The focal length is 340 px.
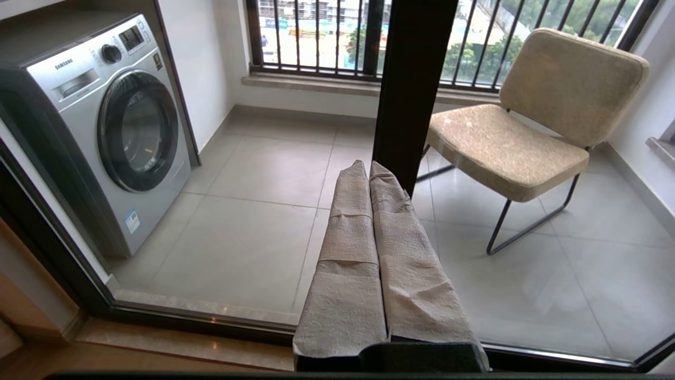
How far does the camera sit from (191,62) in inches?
64.35

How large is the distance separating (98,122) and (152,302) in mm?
644

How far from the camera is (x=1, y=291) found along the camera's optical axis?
0.974 meters

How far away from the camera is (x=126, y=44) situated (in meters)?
1.186

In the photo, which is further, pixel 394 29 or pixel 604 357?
pixel 604 357

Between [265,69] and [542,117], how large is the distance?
1.551m

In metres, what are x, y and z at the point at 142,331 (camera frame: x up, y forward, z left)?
(-0.447, 1.170, 0.677)

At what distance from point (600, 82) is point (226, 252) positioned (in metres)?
1.655

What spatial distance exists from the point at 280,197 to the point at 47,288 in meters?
0.927

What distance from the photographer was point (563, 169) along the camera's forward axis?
1.309 meters

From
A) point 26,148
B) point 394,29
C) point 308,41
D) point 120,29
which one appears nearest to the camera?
point 394,29

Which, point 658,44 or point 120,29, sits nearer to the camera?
point 120,29

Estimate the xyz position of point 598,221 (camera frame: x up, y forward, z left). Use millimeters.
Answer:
(-95, 1598, -1221)

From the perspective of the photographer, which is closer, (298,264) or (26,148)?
(26,148)

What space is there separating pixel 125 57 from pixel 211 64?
688mm

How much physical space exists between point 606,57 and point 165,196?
6.198 ft

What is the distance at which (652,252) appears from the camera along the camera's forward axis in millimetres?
1476

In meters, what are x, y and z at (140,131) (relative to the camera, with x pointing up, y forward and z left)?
(0.265, 1.294, 0.762)

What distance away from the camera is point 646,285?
136.5 centimetres

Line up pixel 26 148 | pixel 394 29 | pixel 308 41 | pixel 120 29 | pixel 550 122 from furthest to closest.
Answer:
1. pixel 308 41
2. pixel 550 122
3. pixel 120 29
4. pixel 26 148
5. pixel 394 29

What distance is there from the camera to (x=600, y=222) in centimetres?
159.3

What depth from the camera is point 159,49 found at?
1.361m

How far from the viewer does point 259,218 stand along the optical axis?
1.580 meters
